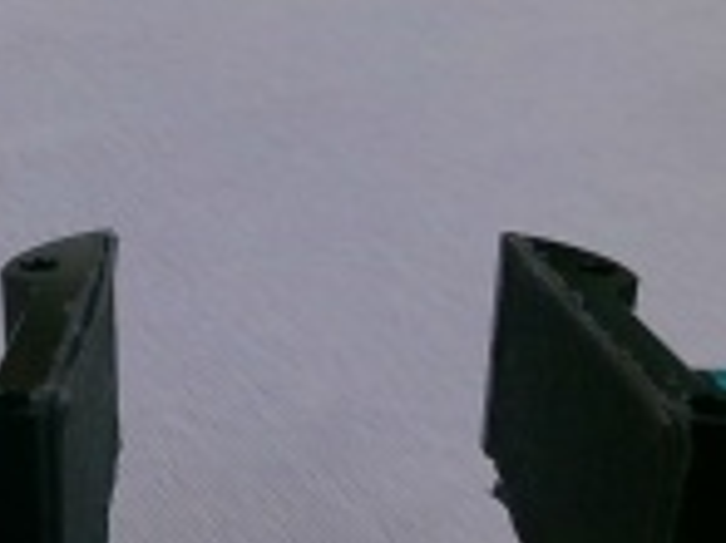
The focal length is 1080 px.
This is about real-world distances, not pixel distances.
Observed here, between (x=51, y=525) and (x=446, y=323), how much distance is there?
0.141 m

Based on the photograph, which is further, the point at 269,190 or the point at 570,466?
the point at 269,190

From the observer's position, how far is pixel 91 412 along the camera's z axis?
0.084 m

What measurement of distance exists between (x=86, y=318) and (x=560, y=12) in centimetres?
25.5

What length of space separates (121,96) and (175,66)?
18 mm

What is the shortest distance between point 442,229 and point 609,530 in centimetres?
14.6

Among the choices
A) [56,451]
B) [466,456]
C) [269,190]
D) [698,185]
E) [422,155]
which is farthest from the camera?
[698,185]

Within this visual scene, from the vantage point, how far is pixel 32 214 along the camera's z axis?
0.611ft

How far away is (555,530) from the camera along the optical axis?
0.307 feet

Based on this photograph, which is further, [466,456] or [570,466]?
[466,456]

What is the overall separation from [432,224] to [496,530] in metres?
0.071

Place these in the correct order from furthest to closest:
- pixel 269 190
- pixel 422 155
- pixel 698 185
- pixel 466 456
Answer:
pixel 698 185 → pixel 422 155 → pixel 269 190 → pixel 466 456

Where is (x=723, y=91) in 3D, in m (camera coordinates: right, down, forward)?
(0.098, -0.050, 0.316)

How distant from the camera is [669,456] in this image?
2.97 inches

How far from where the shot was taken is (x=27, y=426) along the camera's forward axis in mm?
70

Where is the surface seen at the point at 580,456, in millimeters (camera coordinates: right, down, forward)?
(17, 15, 89)

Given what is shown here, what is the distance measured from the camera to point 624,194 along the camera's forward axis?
261mm

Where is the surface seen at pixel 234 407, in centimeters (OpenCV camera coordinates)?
(-2.1, 2.2, 17.5)

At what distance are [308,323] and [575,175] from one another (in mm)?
93

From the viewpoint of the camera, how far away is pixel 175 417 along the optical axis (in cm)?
16.8

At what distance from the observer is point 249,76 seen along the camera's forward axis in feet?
0.784

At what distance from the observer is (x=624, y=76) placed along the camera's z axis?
0.302 metres
